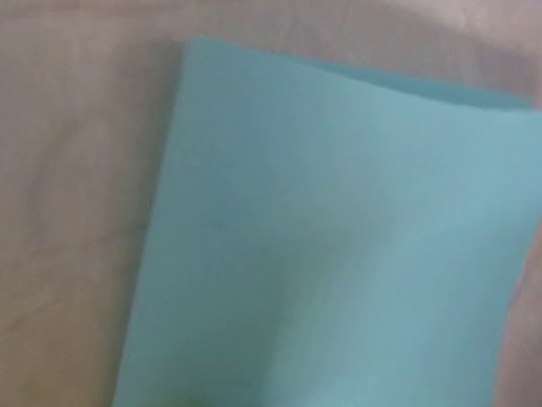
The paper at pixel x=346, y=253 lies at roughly 10.6 cm from the camera.
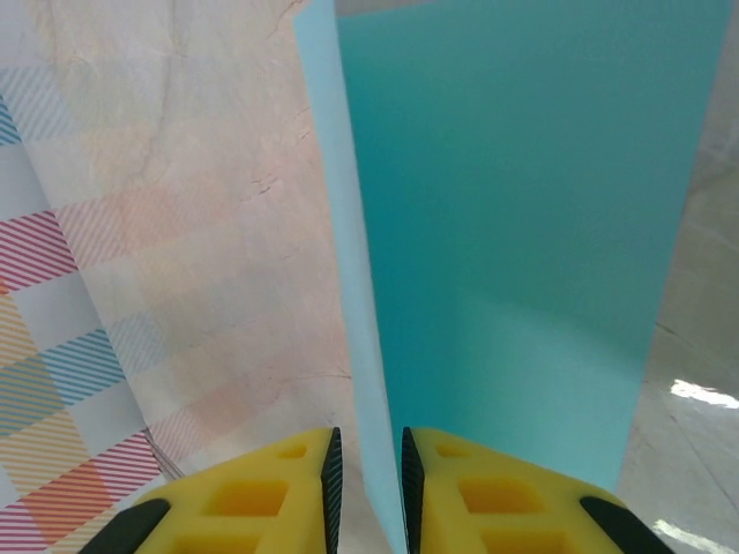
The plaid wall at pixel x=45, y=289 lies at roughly 60.3 cm from the camera.
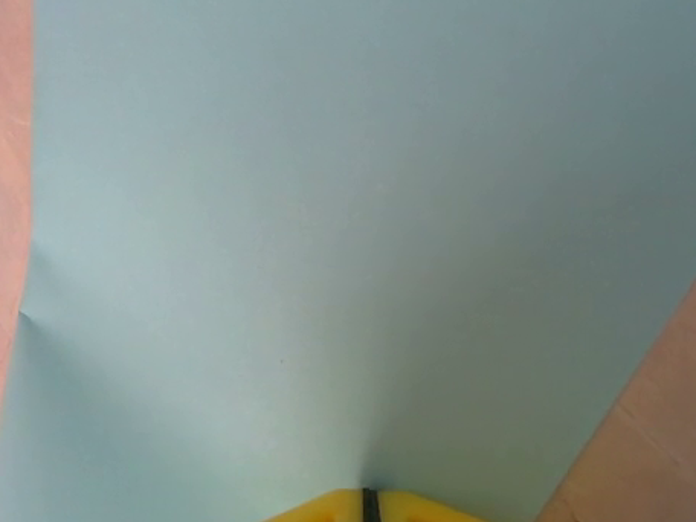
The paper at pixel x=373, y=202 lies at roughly 7.5 cm from the camera.
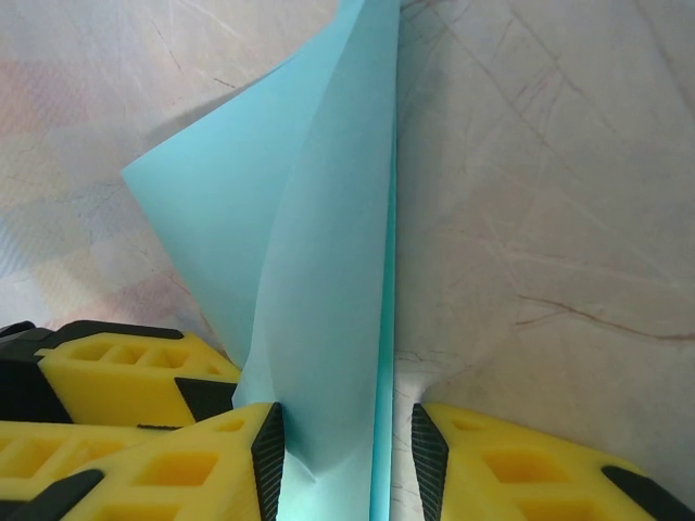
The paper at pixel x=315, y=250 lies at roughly 8.3 cm from the camera.
